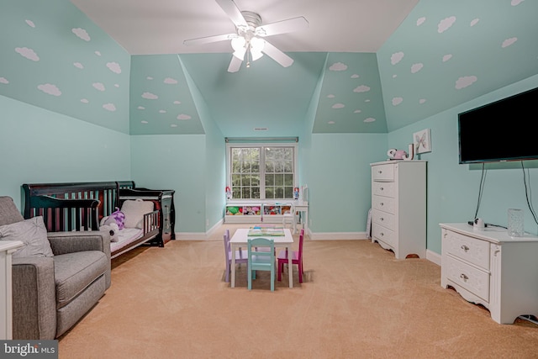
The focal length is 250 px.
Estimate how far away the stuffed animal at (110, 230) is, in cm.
316.0
